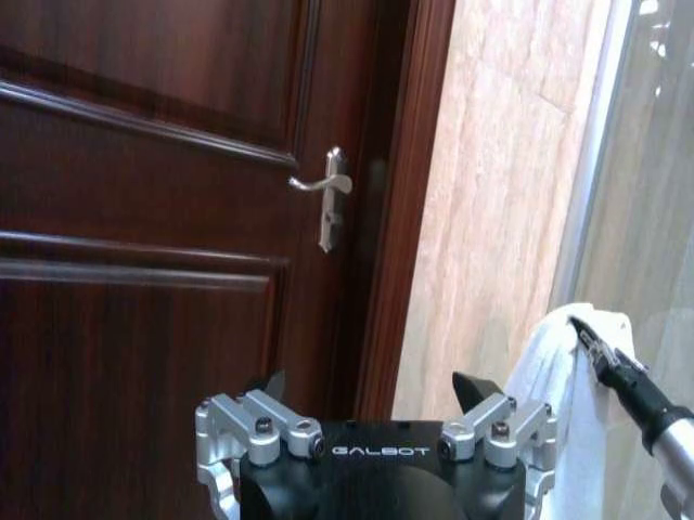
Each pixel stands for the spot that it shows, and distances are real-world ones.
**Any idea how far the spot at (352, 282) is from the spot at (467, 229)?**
25.2 centimetres

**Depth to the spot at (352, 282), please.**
68.2 centimetres

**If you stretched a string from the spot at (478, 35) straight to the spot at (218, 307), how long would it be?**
59.8 centimetres

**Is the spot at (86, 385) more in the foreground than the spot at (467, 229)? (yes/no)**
yes

